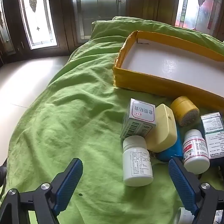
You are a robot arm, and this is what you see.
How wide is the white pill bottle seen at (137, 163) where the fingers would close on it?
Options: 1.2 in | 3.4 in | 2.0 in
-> 1.2 in
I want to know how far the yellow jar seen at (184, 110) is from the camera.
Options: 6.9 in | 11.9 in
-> 6.9 in
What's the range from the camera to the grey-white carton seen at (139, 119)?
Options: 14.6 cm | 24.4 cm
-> 14.6 cm
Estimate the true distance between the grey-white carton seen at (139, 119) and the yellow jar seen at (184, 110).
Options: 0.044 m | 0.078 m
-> 0.078 m
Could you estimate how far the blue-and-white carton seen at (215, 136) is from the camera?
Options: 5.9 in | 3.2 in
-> 5.9 in
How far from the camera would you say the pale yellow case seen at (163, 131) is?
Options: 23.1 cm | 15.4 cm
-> 15.4 cm
